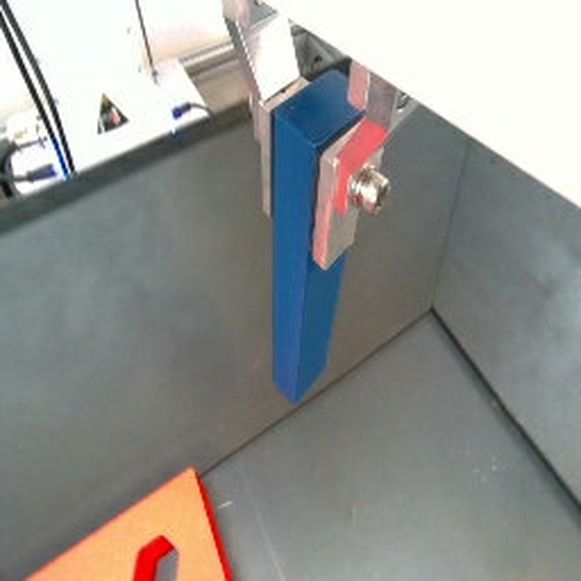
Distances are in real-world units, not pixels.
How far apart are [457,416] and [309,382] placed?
211 mm

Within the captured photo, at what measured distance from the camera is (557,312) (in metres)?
0.335

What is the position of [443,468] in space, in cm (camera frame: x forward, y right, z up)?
(33.8, 15.3, -12.6)

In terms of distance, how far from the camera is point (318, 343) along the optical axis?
210mm

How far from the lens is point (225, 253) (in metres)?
0.315

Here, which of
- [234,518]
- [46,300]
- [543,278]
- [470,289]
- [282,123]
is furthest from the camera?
[470,289]

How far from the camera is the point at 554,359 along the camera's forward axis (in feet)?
1.092

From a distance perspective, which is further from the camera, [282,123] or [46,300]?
[46,300]

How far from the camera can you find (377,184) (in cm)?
11.3

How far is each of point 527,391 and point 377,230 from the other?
0.187m

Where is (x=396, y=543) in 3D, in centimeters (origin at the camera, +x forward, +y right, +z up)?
(31.0, 9.9, -16.5)

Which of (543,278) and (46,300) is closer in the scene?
(46,300)

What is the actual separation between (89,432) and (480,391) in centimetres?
37.6

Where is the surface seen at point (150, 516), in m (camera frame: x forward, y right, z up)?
(0.276, -0.104, -0.131)

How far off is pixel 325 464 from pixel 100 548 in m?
0.195

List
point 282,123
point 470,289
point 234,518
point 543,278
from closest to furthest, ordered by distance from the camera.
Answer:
1. point 282,123
2. point 234,518
3. point 543,278
4. point 470,289

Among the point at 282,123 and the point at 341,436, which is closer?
the point at 282,123

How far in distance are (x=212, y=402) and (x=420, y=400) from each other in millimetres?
213

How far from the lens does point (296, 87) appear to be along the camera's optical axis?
5.26 inches

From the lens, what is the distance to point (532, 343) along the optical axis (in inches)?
13.60

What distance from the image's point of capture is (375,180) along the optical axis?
114 millimetres

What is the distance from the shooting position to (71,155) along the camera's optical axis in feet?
1.277

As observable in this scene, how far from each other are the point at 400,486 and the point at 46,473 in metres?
0.305
